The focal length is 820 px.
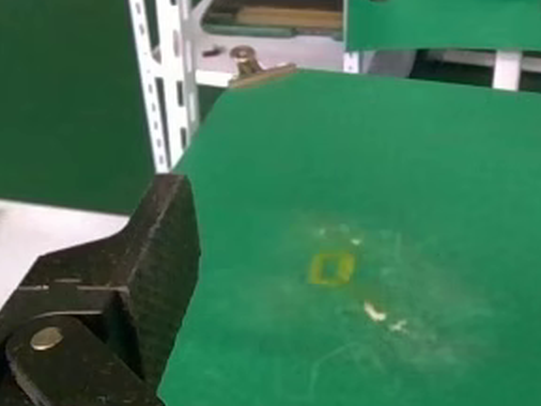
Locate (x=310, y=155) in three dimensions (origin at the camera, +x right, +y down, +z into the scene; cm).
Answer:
(3.6, -4.1, 68.8)

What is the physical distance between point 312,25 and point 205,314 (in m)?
1.134

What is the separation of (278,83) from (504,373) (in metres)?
0.386

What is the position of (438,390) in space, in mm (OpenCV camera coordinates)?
(102, 112, 488)

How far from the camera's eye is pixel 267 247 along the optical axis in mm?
598

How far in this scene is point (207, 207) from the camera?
635 millimetres

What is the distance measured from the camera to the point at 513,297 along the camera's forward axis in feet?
1.789

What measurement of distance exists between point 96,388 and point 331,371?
0.412 m

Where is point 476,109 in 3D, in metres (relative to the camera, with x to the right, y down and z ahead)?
(0.191, -0.086, 0.736)

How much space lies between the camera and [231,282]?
0.569 metres

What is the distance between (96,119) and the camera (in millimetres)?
2140

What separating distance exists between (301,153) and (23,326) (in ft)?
1.889

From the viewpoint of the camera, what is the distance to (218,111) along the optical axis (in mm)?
748

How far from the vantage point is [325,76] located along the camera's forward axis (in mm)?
797

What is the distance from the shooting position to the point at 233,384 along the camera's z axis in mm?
501

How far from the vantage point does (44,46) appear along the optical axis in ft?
8.078
